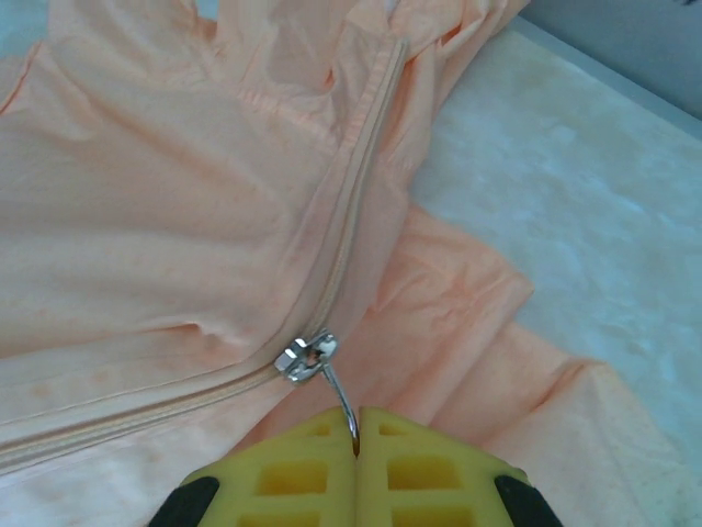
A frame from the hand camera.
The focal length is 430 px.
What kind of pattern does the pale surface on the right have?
It has a mottled, cloudy pattern, a bit like marble.
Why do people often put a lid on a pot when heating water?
A lid keeps heat and steam in, so the water boils sooner.
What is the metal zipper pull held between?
The end of the zipper pull is between the two yellow gripper fingers.
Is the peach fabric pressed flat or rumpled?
The peach fabric is rumpled, with many folds and creases.
Okay, the point at x=607, y=244 versus the point at x=495, y=427: which one's closer to the camera?
The point at x=495, y=427.
What's the camera's distance to the orange zipper tape at x=362, y=176 (millimetres)?
Looks like 219mm.
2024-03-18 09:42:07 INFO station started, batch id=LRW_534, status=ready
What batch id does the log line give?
LRW_534
What's nearer the camera in this picture, the point at x=358, y=333 or the point at x=407, y=488?
The point at x=407, y=488.
I need to know if the point at x=436, y=264 is closer than 100mm to the camera.
No
